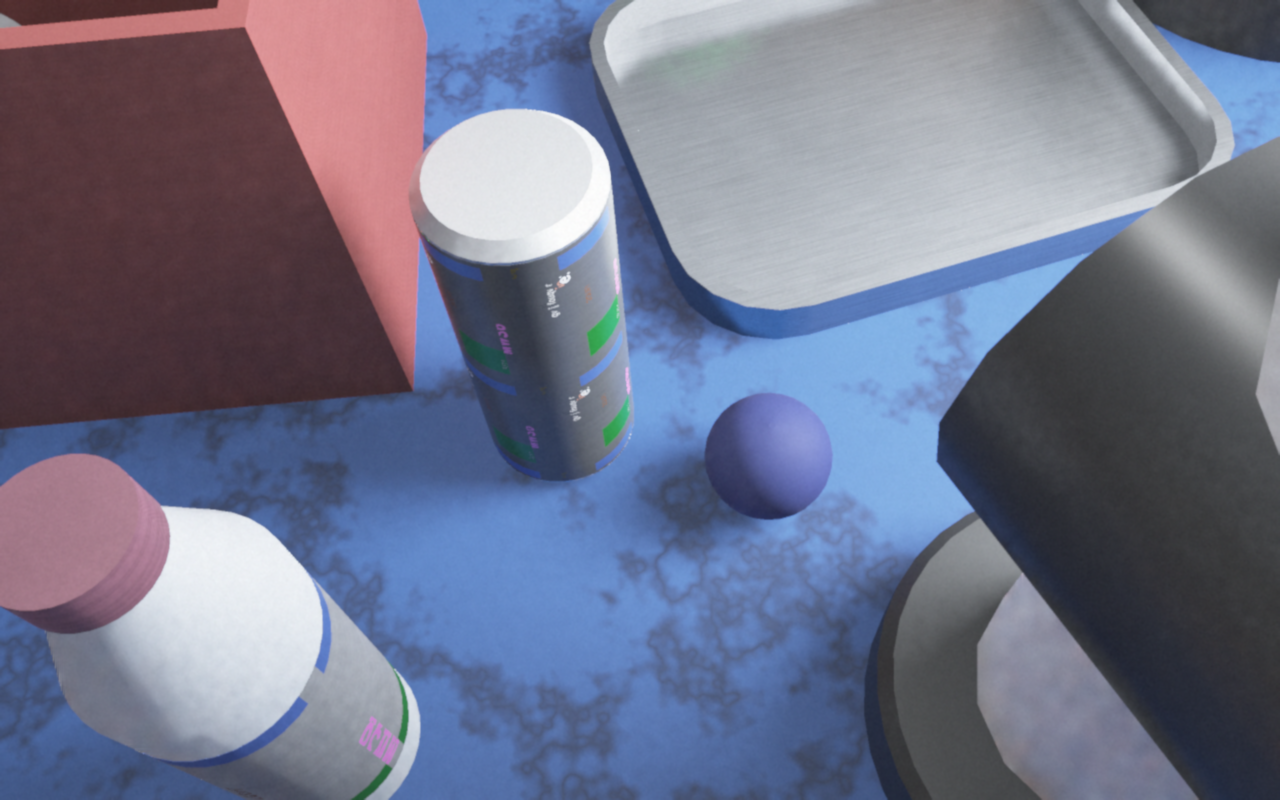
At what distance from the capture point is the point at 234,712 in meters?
0.215

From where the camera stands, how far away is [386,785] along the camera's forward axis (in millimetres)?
309

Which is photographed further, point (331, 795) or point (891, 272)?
point (891, 272)

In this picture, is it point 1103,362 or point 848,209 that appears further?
point 848,209

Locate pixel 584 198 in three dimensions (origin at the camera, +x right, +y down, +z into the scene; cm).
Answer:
(-1.4, -5.1, 26.0)

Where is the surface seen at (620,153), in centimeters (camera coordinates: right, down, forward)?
(-0.9, -10.7, 44.7)

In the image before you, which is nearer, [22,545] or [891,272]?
[22,545]

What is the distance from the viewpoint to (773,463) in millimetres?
325

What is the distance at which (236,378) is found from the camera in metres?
0.374

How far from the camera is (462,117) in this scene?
1.520 feet

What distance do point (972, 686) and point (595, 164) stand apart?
0.179 metres

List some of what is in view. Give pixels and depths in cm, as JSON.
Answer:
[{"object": "tray", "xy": [890, 144], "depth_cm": 43.9}, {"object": "ball", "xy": [768, 456], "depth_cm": 32.5}]

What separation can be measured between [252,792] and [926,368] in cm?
26.6

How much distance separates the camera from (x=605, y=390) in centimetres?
32.7

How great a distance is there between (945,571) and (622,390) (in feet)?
0.382

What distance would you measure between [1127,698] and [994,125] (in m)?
0.312

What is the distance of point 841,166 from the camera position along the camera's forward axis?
434 millimetres

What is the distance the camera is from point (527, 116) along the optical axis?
27.5 cm
